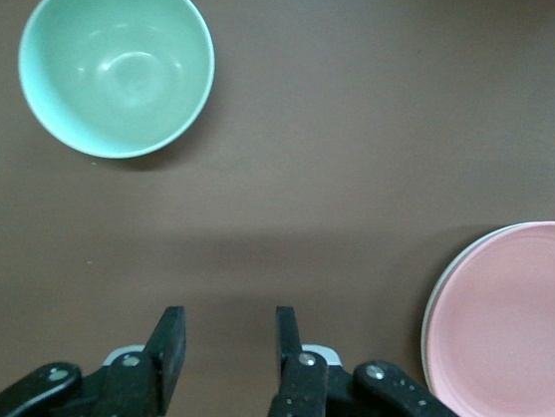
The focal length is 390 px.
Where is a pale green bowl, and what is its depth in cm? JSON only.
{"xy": [116, 62], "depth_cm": 30.5}
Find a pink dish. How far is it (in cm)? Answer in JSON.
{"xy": [496, 316], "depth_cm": 32.7}
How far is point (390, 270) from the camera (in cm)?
32.9
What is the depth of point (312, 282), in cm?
32.7
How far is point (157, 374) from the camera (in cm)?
12.4
